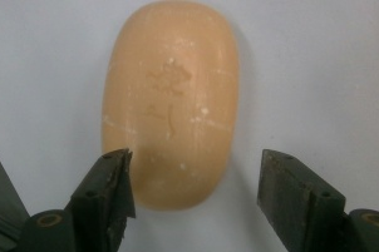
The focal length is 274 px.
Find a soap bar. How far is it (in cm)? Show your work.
Position in the image: (172, 103)
Edges: (103, 95), (236, 114)
Size in pixels = √((236 - 103)² + (114 - 95)²) = 134 px
Actual size ≈ 5.9 cm
Distance from the camera = focal length · actual size / size in pixels = 274 · 5.9 / 134 = 12.1 cm
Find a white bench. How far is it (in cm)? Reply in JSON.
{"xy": [337, 75], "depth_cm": 12.5}
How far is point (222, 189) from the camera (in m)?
0.132
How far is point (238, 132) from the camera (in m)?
0.131
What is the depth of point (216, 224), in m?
0.133
